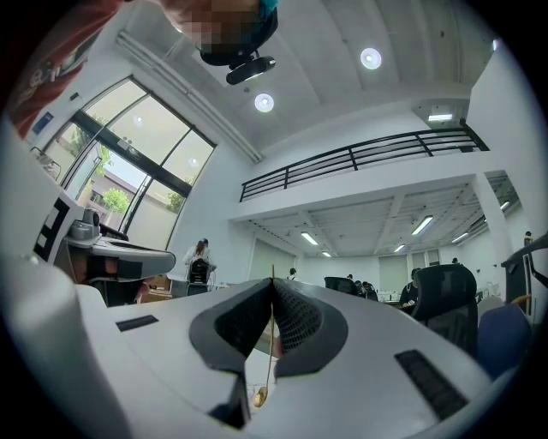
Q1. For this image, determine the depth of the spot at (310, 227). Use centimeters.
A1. 364.2 centimeters

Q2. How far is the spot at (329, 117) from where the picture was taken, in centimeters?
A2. 286.3 centimeters

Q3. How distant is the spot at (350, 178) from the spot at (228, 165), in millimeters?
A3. 3241 millimeters

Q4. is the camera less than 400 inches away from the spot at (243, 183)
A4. yep

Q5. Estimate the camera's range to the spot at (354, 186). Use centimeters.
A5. 177.5 centimeters

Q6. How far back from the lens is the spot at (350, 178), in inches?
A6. 73.0 inches

